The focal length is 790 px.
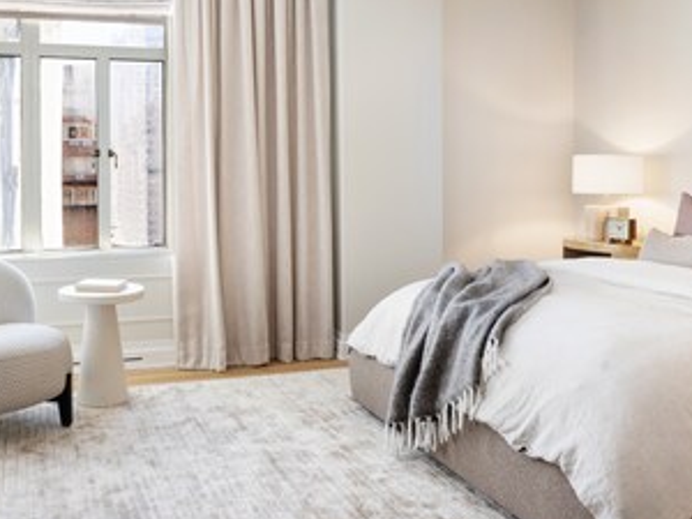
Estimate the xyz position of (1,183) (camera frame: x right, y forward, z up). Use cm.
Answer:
(-196, 427, 43)

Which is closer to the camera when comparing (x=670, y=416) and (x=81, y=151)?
(x=670, y=416)

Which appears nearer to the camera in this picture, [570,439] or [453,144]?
[570,439]

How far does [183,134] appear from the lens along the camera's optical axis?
4349 mm

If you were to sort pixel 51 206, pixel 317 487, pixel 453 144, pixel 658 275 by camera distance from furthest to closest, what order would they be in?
pixel 453 144
pixel 51 206
pixel 658 275
pixel 317 487

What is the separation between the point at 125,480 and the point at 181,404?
91 centimetres

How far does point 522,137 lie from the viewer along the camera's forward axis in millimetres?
5443

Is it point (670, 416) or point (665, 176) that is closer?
point (670, 416)

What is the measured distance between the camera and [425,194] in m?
4.98

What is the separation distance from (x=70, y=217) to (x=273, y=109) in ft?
4.44

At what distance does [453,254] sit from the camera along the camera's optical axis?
17.5ft

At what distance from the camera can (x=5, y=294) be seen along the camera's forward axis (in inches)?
137

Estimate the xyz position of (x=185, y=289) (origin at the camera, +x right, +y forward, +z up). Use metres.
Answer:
(-0.92, 4.46, -0.17)

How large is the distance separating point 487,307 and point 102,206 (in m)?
2.54

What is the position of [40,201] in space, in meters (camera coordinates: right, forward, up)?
(-1.75, 4.35, 0.33)

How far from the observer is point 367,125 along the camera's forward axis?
476 centimetres

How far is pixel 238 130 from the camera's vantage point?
176 inches

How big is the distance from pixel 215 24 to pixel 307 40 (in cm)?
57

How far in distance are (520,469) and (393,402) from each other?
659mm

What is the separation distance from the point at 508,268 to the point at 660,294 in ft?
1.81

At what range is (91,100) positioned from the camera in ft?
14.6

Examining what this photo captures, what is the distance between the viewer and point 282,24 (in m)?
4.50

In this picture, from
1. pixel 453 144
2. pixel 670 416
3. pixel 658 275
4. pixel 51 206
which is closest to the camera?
pixel 670 416
